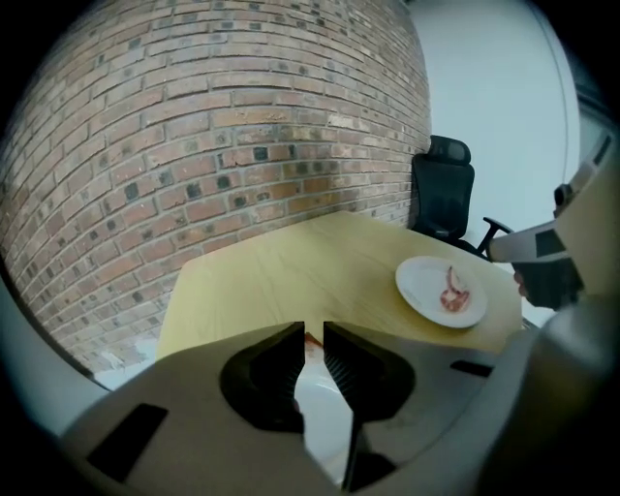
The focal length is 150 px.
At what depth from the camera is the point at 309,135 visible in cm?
41.4

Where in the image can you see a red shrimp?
(311,343)

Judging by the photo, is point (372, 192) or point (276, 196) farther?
point (372, 192)

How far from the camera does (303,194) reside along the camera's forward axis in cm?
49.5

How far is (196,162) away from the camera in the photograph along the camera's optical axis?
0.946 feet

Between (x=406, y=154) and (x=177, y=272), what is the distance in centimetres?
124.5

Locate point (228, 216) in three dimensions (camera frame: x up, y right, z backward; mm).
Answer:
(96, -250, -393)

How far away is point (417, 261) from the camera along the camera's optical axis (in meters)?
0.24

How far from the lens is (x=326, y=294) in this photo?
0.22 m

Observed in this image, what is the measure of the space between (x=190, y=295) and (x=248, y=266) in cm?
13.7

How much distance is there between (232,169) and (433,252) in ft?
1.80

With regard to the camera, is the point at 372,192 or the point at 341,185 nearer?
the point at 341,185

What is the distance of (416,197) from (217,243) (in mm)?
1272

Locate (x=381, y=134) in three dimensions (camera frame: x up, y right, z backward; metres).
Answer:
(0.554, 0.331, -0.558)

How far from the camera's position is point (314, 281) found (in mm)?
247

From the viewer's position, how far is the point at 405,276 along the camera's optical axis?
0.21 m

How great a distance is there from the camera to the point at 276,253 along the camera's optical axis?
13.62 inches

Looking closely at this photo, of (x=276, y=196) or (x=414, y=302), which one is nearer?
(x=414, y=302)
